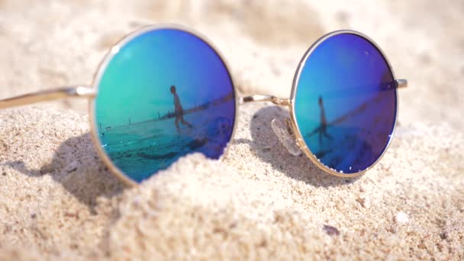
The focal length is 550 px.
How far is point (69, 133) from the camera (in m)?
0.20
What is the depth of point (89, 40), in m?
0.27
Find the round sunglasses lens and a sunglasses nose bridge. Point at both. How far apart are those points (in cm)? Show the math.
Round sunglasses lens: pixel (162, 102), depth ~ 17.3 cm
Sunglasses nose bridge: pixel (265, 99), depth ~ 18.9 cm
Difference across the image ~ 3.3 cm
Depth difference = 18.9 - 17.3 = 1.6 cm
Total distance = sqrt(difference across the image**2 + depth difference**2) = sqrt(3.3**2 + 1.6**2) = 3.7 cm
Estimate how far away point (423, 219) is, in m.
0.19
